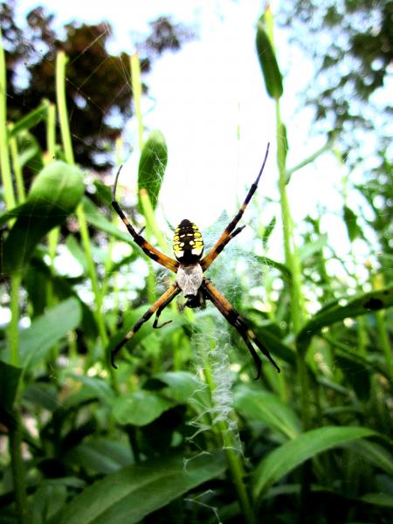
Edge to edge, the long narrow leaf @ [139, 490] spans 0.7in.
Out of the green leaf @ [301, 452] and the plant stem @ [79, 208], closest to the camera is the green leaf.
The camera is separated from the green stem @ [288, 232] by 9.4in.
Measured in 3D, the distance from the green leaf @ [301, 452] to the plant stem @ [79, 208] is 5.9in.
